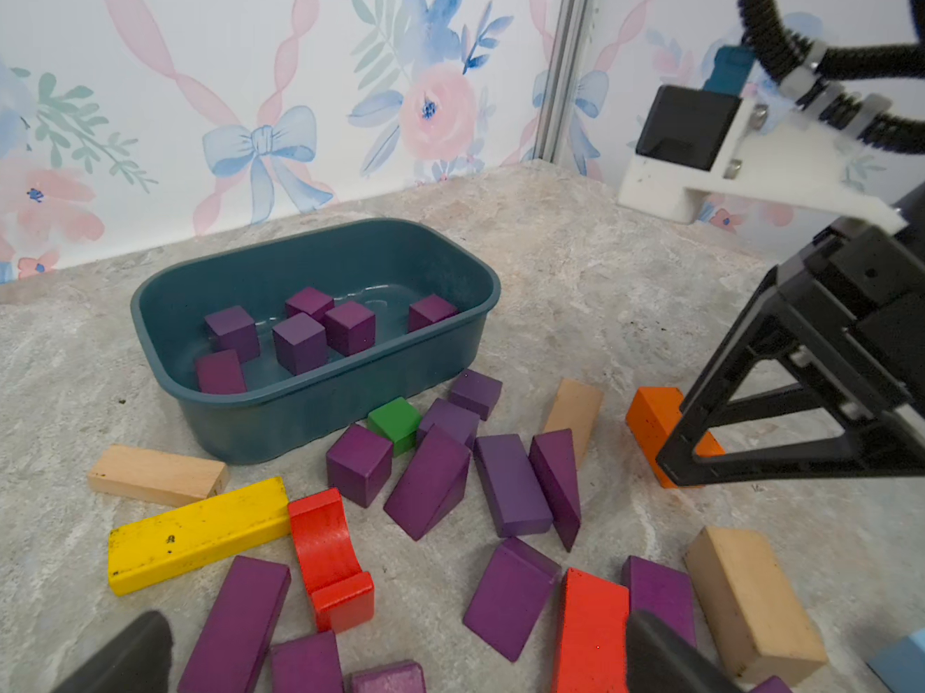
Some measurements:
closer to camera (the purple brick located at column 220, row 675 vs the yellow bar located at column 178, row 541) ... purple brick
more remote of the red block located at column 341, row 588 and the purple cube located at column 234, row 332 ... purple cube
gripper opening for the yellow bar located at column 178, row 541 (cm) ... 3
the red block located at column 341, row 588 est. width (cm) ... 3
